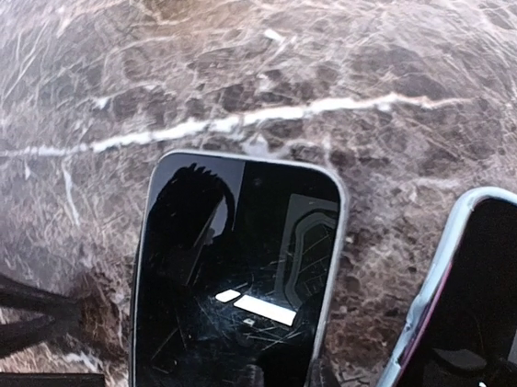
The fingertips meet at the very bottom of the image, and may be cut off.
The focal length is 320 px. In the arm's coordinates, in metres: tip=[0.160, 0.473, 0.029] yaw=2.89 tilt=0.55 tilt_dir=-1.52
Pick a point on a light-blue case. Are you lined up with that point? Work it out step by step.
Light-blue case: at (438, 267)
Going straight down, the gripper lands at: (292, 367)
Gap right in the image ~ 0.049 m
Gap up in the image ~ 0.036 m
Image right, in the arm's axes = (cos(yaw), sin(yaw)) = (cos(2.89), sin(2.89)) = (-0.969, 0.249)
Image up, in the arm's axes = (-sin(yaw), cos(yaw)) = (-0.249, -0.969)
Move = gap right * image right + gap up * image up = 0.049 * (-0.969, 0.249) + 0.036 * (-0.249, -0.969) = (-0.056, -0.023) m
Goal = tip + move = (0.160, 0.473) + (-0.056, -0.023) = (0.104, 0.450) m
Distance to move = sqrt((-0.056)**2 + (-0.023)**2) = 0.061 m
Lined up (within 0.02 m)? 0.061 >= 0.02, so no
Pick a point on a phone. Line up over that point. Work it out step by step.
Phone: at (230, 291)
Going straight down, the gripper lands at: (292, 367)
Gap right in the image ~ -0.023 m
Gap up in the image ~ 0.027 m
Image right, in the arm's axes = (cos(yaw), sin(yaw)) = (cos(2.89), sin(2.89)) = (-0.969, 0.249)
Image up, in the arm's axes = (-sin(yaw), cos(yaw)) = (-0.249, -0.969)
Move = gap right * image right + gap up * image up = -0.023 * (-0.969, 0.249) + 0.027 * (-0.249, -0.969) = (0.016, -0.032) m
Goal = tip + move = (0.160, 0.473) + (0.016, -0.032) = (0.176, 0.441) m
Distance to move = sqrt(0.016**2 + (-0.032)**2) = 0.036 m
Lined up to begin with (within 0.02 m)? 0.036 >= 0.02, so no
